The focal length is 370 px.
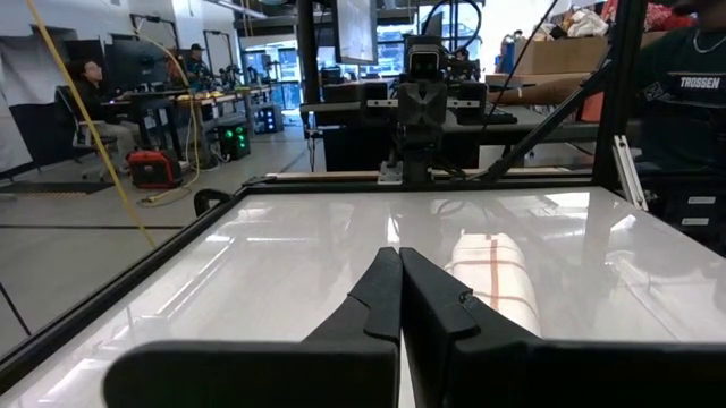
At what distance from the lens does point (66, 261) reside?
235.5cm

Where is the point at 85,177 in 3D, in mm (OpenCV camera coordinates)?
(-2970, -327, 3850)

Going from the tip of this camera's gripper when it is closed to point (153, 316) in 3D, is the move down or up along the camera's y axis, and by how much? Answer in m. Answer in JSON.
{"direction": "down", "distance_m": 0.104}

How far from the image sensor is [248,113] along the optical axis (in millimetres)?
4560

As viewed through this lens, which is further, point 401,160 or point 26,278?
point 26,278

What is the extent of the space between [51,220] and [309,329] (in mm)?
3722

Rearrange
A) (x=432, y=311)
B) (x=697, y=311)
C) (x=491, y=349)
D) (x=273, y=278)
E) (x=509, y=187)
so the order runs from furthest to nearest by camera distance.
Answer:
(x=509, y=187)
(x=273, y=278)
(x=697, y=311)
(x=432, y=311)
(x=491, y=349)

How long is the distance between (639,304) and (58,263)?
2993 millimetres

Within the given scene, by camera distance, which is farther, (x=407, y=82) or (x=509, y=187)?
(x=509, y=187)

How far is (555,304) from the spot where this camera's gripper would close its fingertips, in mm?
347

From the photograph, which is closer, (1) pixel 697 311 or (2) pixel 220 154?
(1) pixel 697 311

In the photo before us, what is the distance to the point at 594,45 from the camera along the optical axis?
1616 mm

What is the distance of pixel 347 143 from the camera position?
53.68 inches

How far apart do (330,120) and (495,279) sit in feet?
3.290

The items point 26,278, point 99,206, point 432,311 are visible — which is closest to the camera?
point 432,311

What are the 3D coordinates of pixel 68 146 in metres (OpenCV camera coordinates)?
(-3.410, -0.705, 4.165)

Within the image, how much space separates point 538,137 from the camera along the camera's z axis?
28.65 inches

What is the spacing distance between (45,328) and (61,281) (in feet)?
7.425

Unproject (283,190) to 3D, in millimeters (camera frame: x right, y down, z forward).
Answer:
(-189, -39, 839)

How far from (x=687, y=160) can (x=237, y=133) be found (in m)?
4.077

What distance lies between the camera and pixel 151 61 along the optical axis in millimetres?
3451

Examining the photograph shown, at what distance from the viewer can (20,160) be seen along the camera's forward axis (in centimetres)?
384.4

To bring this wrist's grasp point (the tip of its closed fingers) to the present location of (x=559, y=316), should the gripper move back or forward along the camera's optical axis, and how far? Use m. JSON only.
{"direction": "forward", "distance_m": 0.259}

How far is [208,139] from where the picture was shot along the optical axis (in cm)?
398.6

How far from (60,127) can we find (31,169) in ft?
1.799

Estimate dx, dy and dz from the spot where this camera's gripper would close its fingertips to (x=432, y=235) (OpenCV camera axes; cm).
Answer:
(9.4, 2.3, 46.5)

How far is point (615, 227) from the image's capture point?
559 mm
